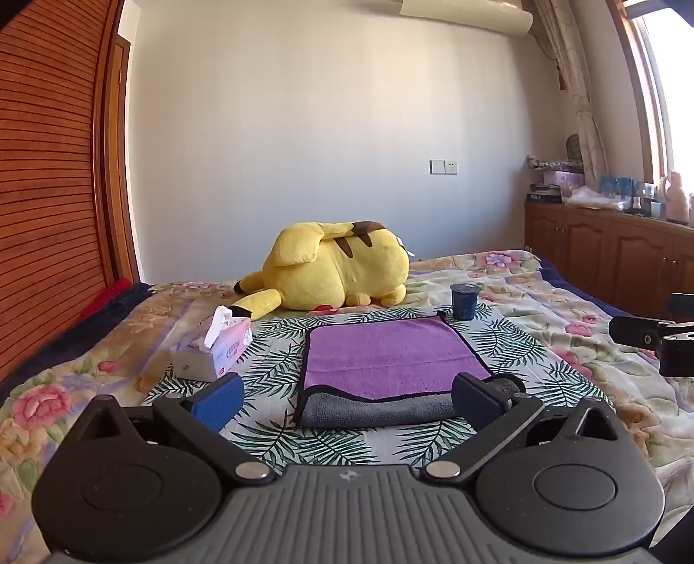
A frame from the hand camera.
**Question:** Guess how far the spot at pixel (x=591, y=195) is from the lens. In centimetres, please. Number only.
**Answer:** 131.3

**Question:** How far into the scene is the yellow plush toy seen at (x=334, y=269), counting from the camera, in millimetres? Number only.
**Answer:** 808

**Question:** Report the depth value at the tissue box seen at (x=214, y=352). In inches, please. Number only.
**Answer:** 18.0

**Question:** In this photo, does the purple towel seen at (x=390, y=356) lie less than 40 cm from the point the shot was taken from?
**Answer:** no

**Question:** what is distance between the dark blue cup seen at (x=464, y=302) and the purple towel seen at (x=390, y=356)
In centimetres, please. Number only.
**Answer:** 23.0

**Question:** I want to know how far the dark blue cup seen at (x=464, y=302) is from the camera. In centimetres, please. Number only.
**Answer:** 64.8

